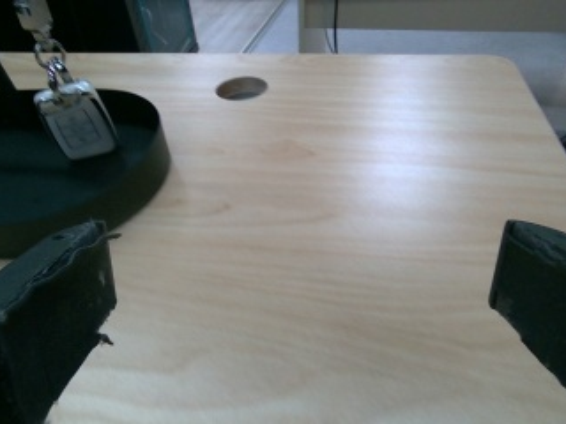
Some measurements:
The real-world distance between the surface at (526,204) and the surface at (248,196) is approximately 17 cm.
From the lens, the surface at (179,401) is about 16 cm away.
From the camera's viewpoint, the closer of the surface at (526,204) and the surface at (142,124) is the surface at (526,204).
